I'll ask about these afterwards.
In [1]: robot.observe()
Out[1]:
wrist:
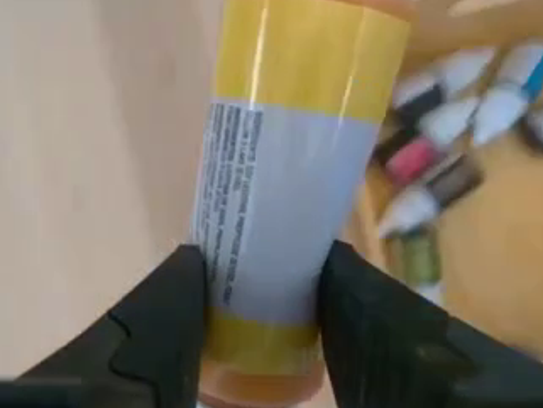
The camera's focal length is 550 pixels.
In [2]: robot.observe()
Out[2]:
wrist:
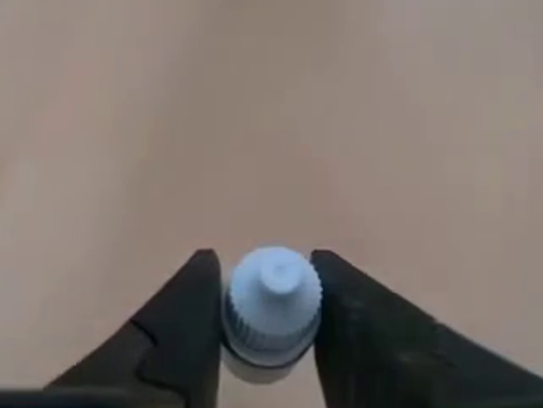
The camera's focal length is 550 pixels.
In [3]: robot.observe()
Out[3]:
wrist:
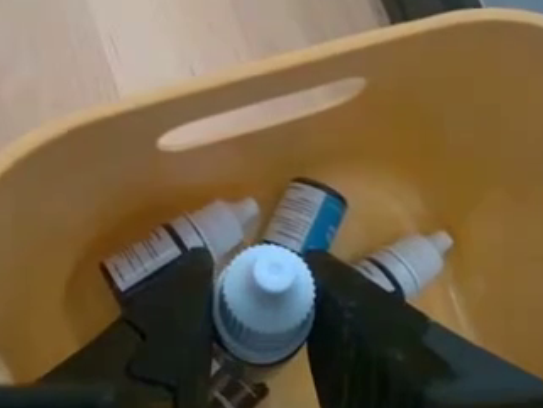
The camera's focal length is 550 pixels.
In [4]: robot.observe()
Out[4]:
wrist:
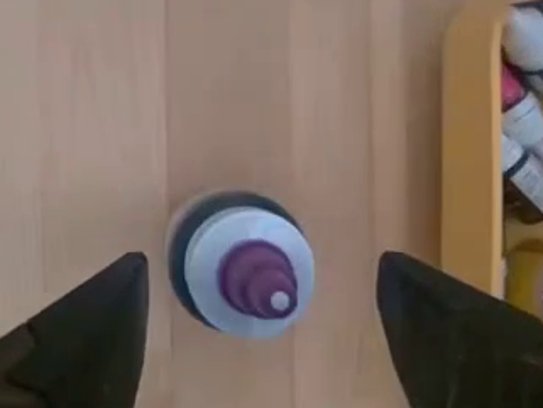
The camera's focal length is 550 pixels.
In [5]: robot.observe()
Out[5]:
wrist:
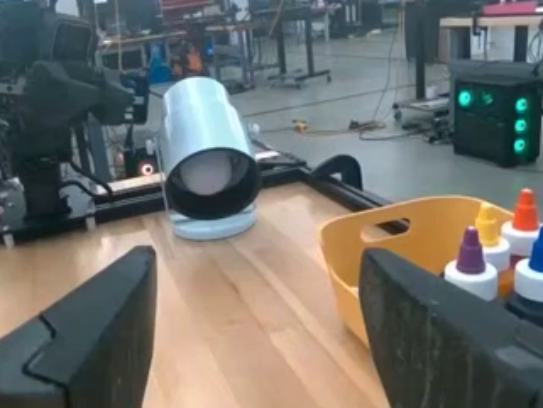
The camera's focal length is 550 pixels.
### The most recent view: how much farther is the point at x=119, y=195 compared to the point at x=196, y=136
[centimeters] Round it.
19

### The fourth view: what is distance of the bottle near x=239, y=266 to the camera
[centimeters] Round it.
11

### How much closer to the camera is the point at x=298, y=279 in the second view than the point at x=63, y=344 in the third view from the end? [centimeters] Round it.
6

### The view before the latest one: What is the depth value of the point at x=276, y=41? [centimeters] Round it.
21

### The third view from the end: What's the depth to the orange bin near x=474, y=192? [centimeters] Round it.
17

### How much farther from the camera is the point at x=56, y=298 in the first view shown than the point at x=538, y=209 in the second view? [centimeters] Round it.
6

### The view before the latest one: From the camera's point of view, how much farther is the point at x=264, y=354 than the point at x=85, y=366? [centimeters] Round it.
14

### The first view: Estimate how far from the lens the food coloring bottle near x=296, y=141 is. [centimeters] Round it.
9

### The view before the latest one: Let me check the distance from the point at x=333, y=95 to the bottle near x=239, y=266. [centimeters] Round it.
12

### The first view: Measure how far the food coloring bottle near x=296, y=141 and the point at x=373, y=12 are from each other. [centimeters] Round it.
2

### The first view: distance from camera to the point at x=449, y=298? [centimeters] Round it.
26

